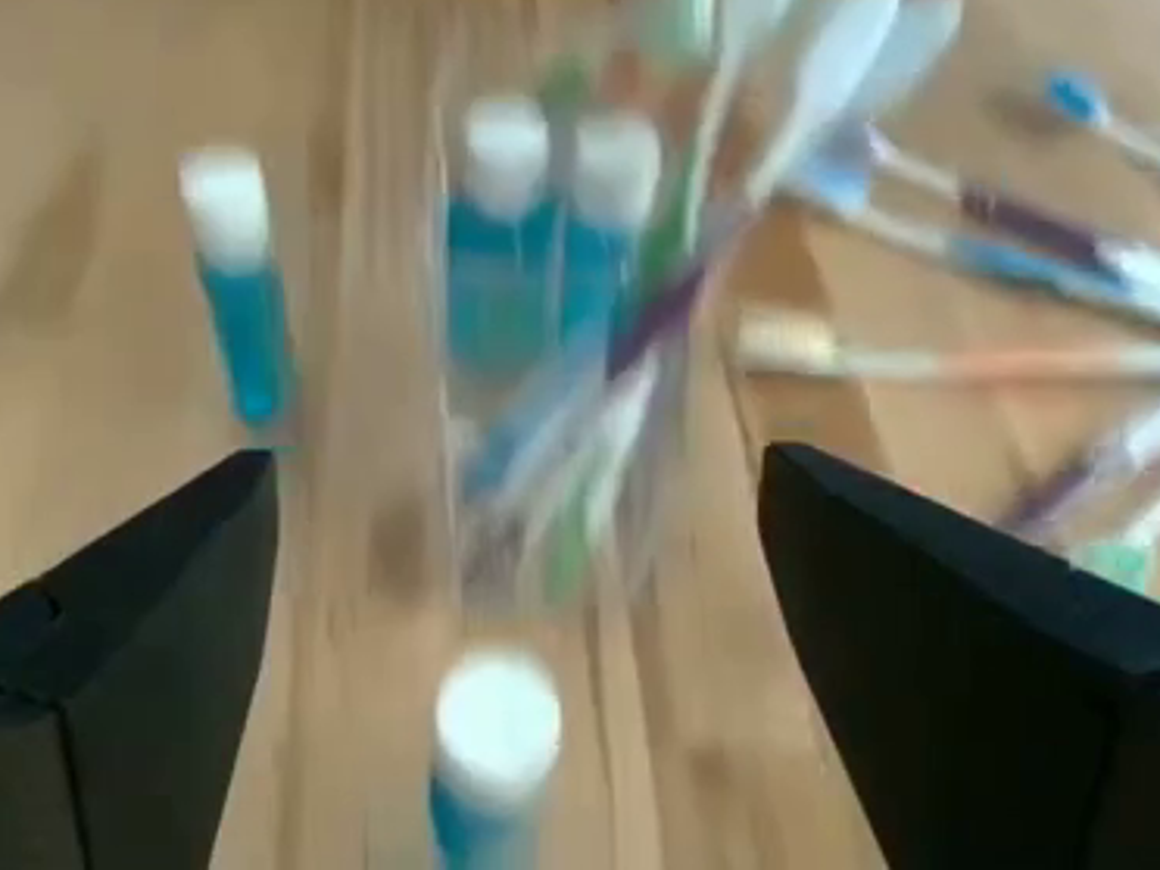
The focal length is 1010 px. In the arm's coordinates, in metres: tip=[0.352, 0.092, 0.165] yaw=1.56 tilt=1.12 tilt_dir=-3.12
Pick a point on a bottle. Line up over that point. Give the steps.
Bottle: at (494, 743)
Spot straight below the gripper: (536, 760)
Gap right in the picture ≈ -0.007 m
Gap up in the picture ≈ 0.003 m
Picture right, in the arm's axes = (cos(yaw), sin(yaw)) = (cos(1.56), sin(1.56)) = (0.011, 1.000)
Picture up, in the arm's axes = (-sin(yaw), cos(yaw)) = (-1.000, 0.011)
Move = gap right × picture right + gap up × picture up = -0.007 × (0.011, 1.000) + 0.003 × (-1.000, 0.011) = (-0.003, -0.007) m
New position = tip + move = (0.352, 0.092) + (-0.003, -0.007) = (0.349, 0.085) m
Distance to move = √((-0.003)² + (-0.007)²) = 0.008 m
Lined up to begin with (within 0.02 m)? 0.008 < 0.02, so yes
